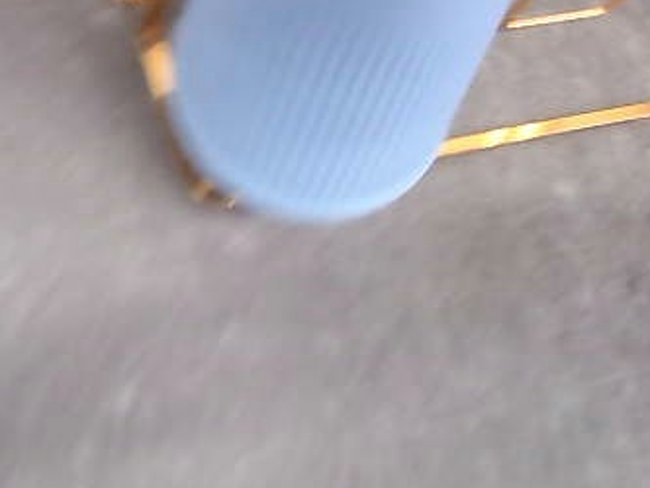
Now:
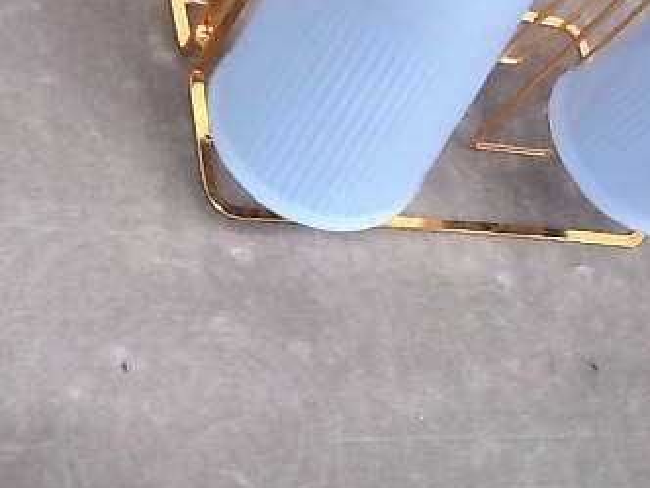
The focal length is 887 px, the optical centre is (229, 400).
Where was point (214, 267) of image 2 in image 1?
[212, 271]
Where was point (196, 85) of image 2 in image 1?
[149, 50]
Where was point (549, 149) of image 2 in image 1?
[600, 6]
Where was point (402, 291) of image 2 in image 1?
[439, 238]
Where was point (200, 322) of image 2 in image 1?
[209, 340]
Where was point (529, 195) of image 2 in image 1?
[582, 69]
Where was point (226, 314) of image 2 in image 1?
[236, 323]
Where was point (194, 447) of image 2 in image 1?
out of view
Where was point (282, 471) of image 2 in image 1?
out of view
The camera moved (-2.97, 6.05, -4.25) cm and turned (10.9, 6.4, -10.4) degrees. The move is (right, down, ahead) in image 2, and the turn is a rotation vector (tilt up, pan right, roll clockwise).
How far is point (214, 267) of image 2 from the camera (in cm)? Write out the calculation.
In image 1: (212, 271)
Lens distortion: small
With the camera's turn undone = (212, 271) rotated by (-10.9, -6.4, 10.4) degrees = (121, 430)
Disparity in y = 430 − 267 = 163 px
Pixels from centre = 430 − 400 = 30 px
Depth = (focal length × move down − pixels from centre × move ahead) ÷ disparity = (887 × 6.05 − 30 × (-4.25)) ÷ 163 = (5366.35 − (-127.5)) ÷ 163 = 5493.85 ÷ 163 = 33.7 cm
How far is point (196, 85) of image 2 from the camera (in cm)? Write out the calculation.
In image 1: (149, 50)
Lens distortion: small
With the camera's turn undone = (149, 50) rotated by (-10.9, -6.4, 10.4) degrees = (103, 213)
Disparity in y = 213 − 85 = 128 px
Pixels from centre = 213 − 400 = -187 px
Depth = (focal length × move down − pixels from centre × move ahead) ÷ disparity = (887 × 6.05 − (-187) × (-4.25)) ÷ 128 = (5366.35 − 794.75) ÷ 128 = 4571.6 ÷ 128 = 35.7 cm
